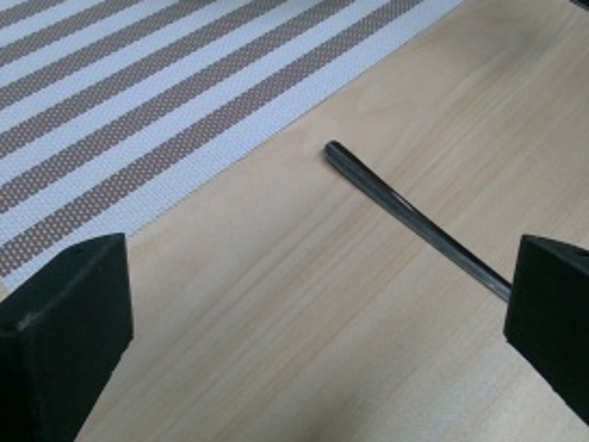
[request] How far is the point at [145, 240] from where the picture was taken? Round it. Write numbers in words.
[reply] sixteen centimetres
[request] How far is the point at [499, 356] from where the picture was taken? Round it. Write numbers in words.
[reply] sixteen centimetres
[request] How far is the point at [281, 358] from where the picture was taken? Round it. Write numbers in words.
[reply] fifteen centimetres
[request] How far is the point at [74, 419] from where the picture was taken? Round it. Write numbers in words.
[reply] seven centimetres
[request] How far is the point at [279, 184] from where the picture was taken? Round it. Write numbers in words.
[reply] eighteen centimetres
